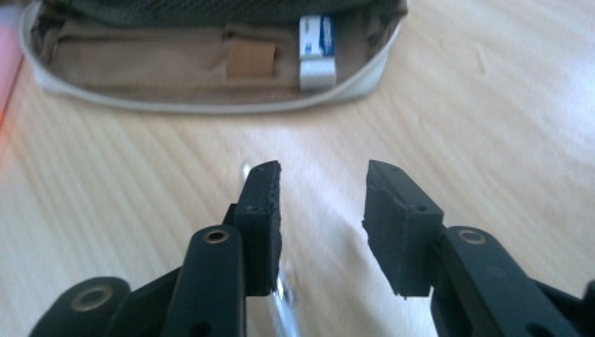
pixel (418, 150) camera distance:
15.2 cm
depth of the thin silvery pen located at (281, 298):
12.6 cm
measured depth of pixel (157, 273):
13.4 cm
